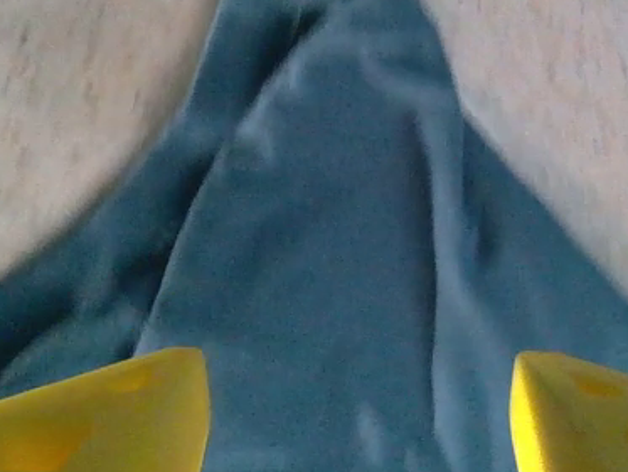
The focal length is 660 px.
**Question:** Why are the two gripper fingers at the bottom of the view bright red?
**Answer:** They aren't red; the gripper fingers are yellow.

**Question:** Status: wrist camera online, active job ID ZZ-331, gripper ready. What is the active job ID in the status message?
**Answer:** ZZ-331

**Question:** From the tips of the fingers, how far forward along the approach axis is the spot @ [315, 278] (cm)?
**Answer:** 9.9

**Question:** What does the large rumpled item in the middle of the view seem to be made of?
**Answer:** Soft fabric

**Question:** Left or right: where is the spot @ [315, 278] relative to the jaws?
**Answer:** left

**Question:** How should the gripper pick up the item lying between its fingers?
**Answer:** Pinch a raised fold gently and lift slowly so it doesn't slip or snag.

